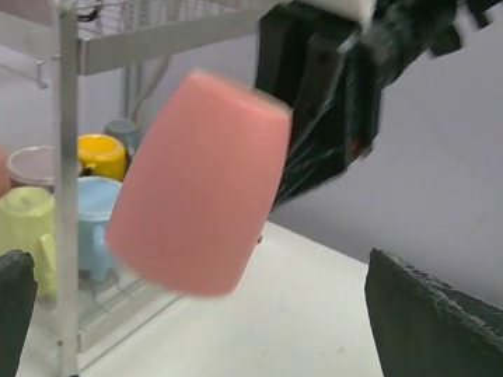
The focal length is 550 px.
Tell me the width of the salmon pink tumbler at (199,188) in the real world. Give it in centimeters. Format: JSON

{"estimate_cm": 7.4}

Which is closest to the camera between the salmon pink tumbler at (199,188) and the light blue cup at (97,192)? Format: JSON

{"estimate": "salmon pink tumbler"}

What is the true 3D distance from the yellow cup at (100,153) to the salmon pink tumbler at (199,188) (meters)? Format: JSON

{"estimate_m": 0.536}

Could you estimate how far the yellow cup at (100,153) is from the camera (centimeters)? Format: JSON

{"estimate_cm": 77.8}

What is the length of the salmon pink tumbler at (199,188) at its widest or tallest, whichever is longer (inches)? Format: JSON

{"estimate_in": 4.2}

